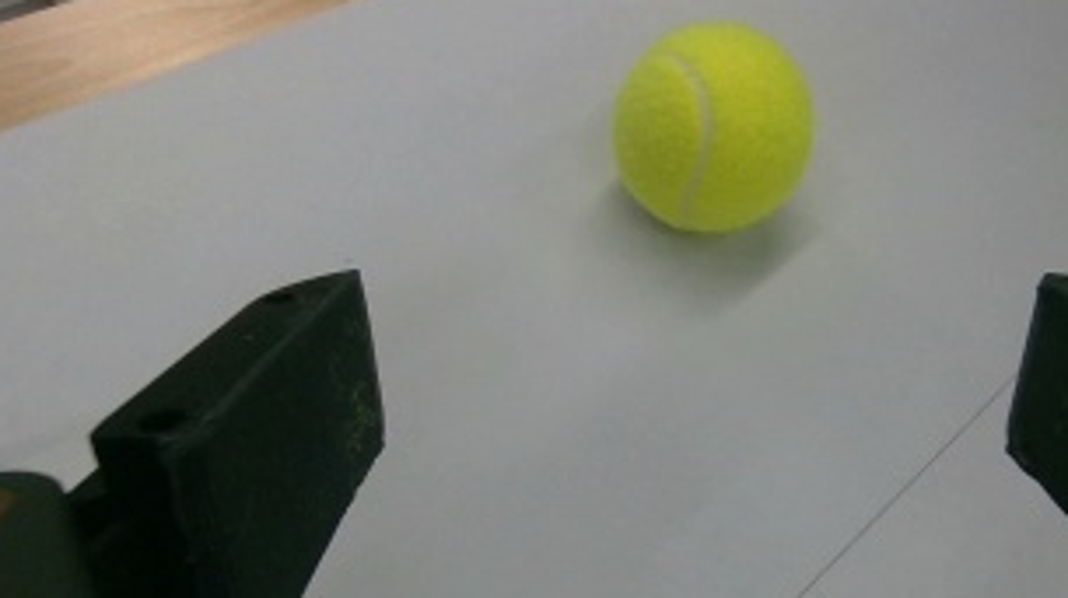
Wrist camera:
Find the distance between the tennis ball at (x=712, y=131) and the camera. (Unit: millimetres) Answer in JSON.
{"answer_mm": 222}
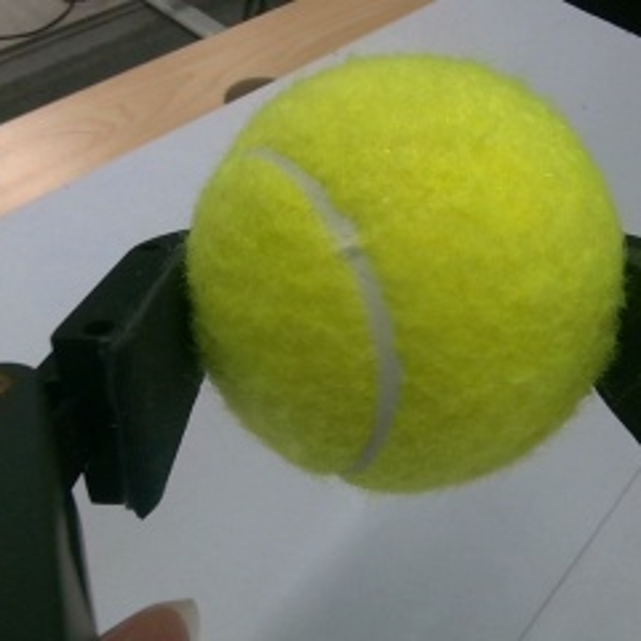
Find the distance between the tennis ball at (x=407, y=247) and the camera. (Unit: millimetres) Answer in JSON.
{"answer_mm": 76}
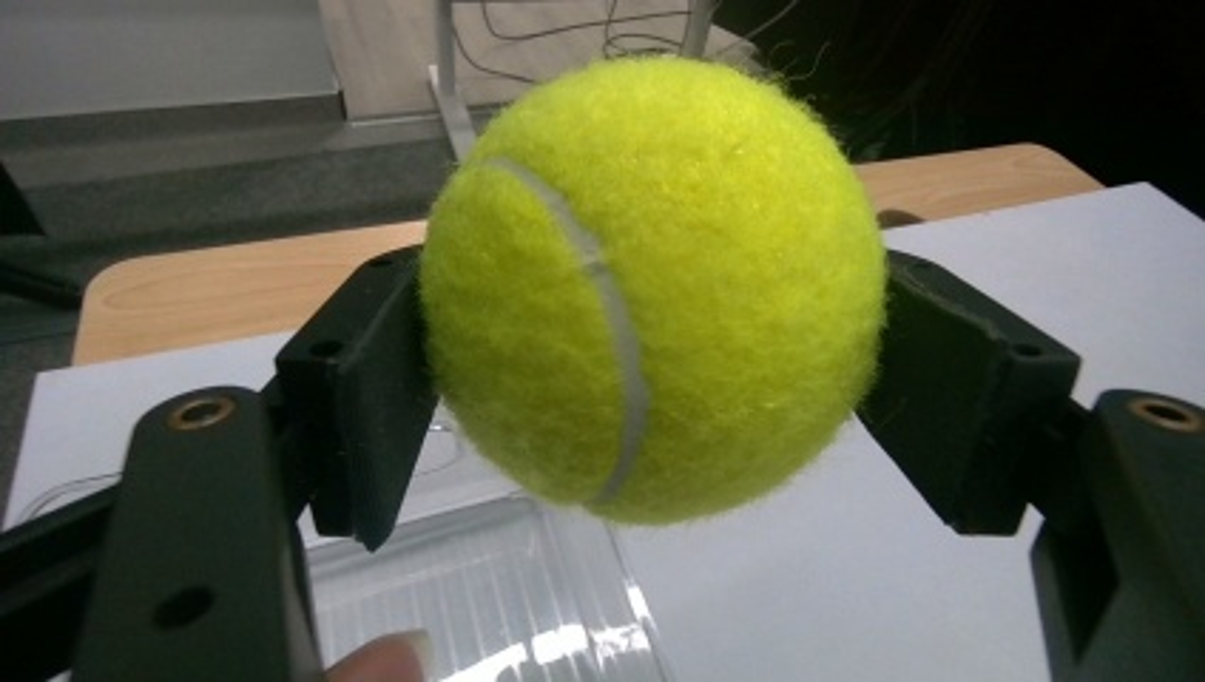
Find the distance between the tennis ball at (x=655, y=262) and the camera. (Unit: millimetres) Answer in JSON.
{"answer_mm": 75}
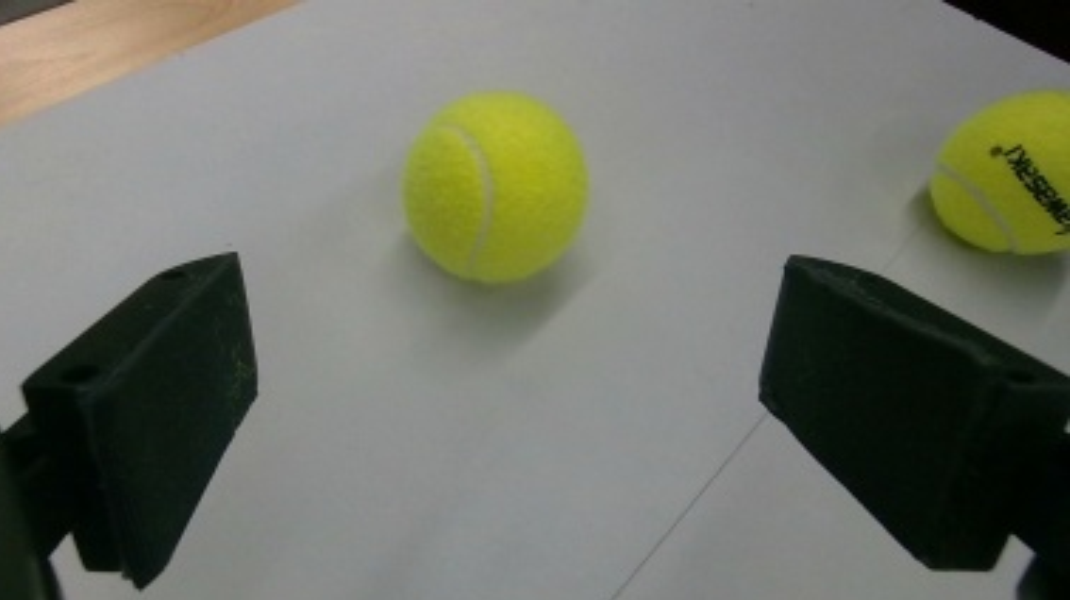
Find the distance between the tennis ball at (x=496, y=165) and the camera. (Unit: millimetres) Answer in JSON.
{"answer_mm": 191}
